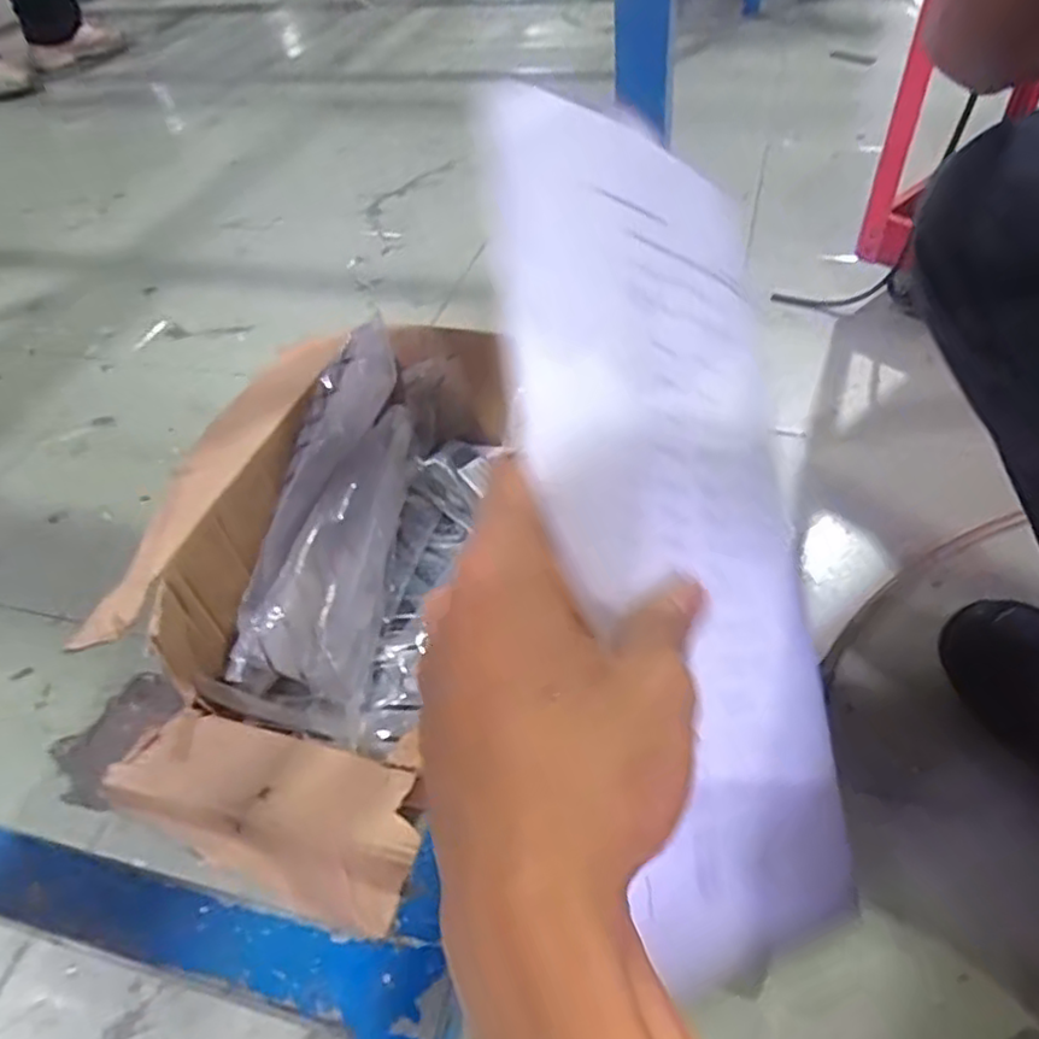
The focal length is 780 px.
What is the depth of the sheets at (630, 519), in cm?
27.1
